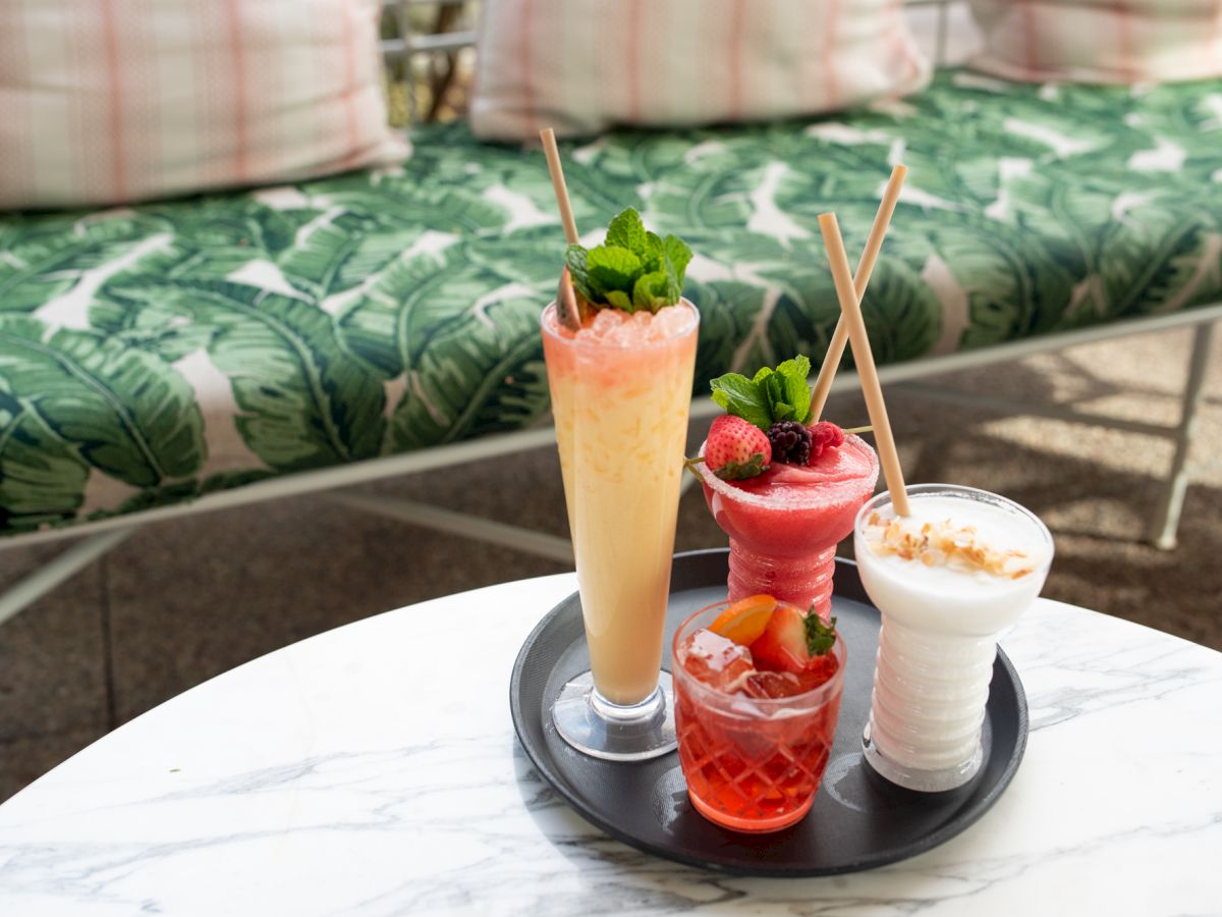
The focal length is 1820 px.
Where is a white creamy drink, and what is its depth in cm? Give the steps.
Location: (942, 622)
Endpoints: (915, 788), (964, 487)
Apparent size = √((964 − 915)² + (788 − 487)²) = 305 px
True size ≈ 15.6 cm
Depth = focal length × true size / apparent size = 1820 × 15.6 / 305 = 93.1 cm
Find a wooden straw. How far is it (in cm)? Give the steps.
Location: (863, 360)
Endpoints: (826, 213), (904, 514)
Apparent size = √((904 − 826)² + (514 − 213)²) = 311 px
True size ≈ 15.3 cm
Depth = focal length × true size / apparent size = 1820 × 15.3 / 311 = 89.5 cm
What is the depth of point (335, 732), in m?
1.009
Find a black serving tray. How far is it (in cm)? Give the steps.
Location: (843, 791)
Endpoints: (513, 714), (1004, 788)
Apparent size = √((1004 − 513)² + (788 − 714)²) = 497 px
True size ≈ 26.1 cm
Depth = focal length × true size / apparent size = 1820 × 26.1 / 497 = 95.6 cm
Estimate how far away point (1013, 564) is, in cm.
89.7
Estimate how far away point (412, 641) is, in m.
1.082
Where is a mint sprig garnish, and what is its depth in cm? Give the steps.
Location: (629, 267)
Endpoints: (568, 269), (686, 264)
Apparent size = √((686 − 568)² + (269 − 264)²) = 118 px
True size ≈ 5.9 cm
Depth = focal length × true size / apparent size = 1820 × 5.9 / 118 = 91.0 cm
